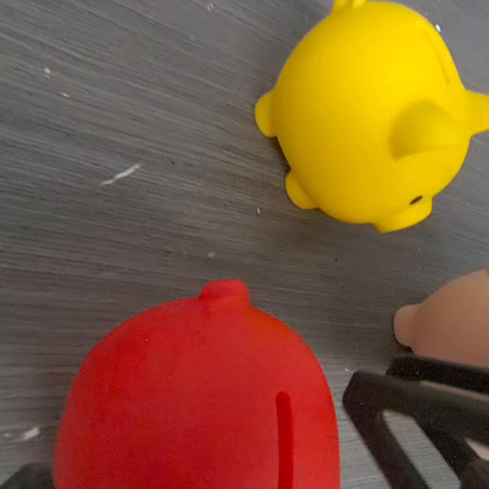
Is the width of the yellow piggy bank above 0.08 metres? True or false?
True.
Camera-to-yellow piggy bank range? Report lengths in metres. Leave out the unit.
0.206
